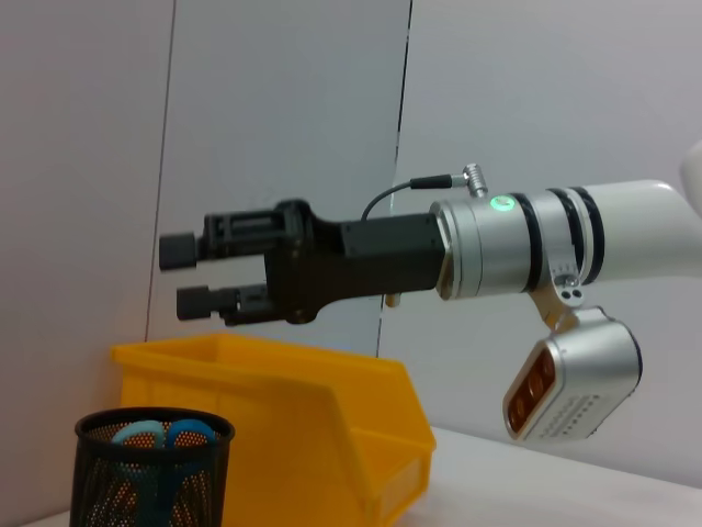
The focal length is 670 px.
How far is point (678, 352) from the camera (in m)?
0.736
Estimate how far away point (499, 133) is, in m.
0.826
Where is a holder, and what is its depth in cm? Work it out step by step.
Location: (154, 473)
Edges: (75, 467), (227, 467)
Apparent size = 227 − 75 = 152 px
Physical size ≈ 7.5 cm
Distance from the camera = focal length × physical size / apparent size = 670 × 7.5 / 152 = 33.1 cm
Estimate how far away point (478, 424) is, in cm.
83.1
